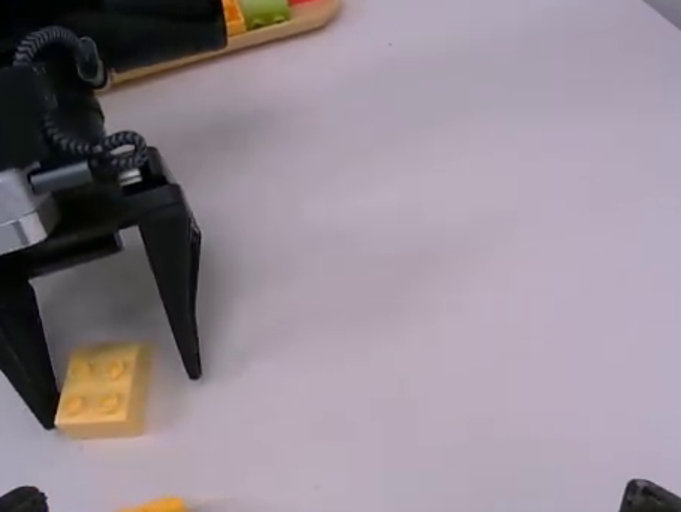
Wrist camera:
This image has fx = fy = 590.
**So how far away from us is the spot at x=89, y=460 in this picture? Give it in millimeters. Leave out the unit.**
255

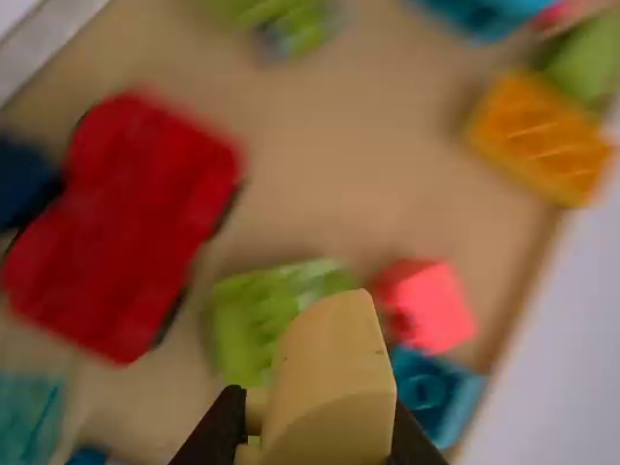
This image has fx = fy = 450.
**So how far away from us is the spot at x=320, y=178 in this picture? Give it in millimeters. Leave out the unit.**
196

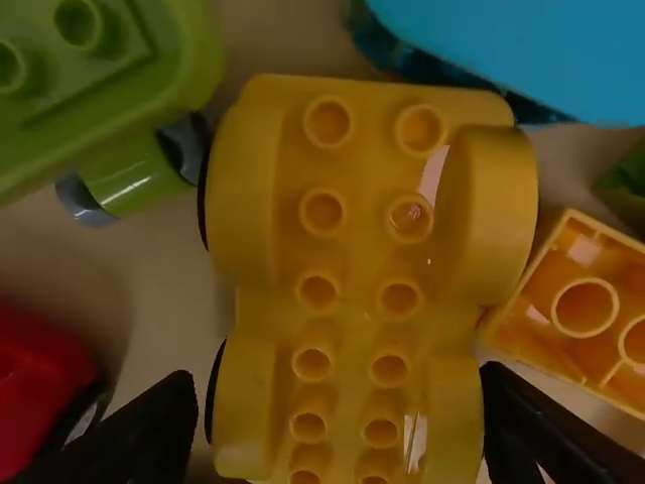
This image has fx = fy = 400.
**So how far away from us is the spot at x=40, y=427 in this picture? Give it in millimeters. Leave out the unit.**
91

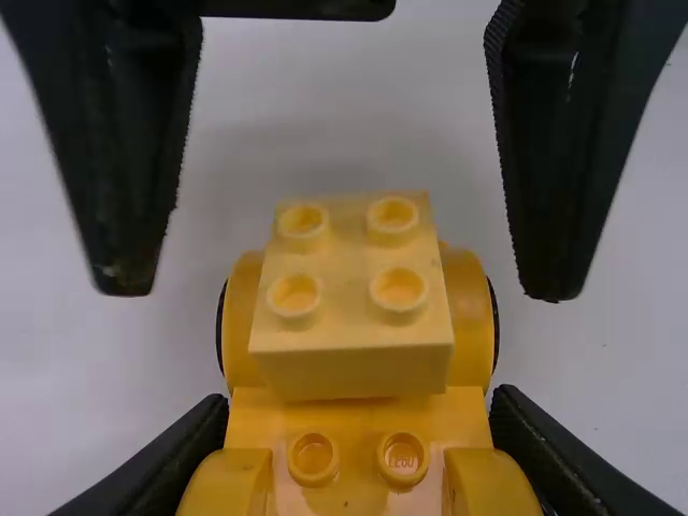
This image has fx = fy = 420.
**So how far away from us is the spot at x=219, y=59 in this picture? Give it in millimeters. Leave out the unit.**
212

